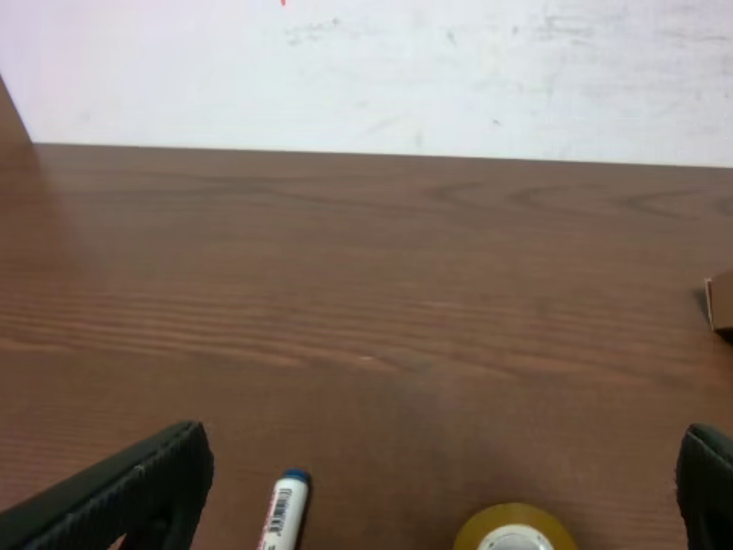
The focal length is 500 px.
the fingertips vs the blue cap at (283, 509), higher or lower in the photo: higher
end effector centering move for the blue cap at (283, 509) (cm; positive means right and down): [-6.9, +12.1]
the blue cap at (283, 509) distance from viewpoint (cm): 22.3
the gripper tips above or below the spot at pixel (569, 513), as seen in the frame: above
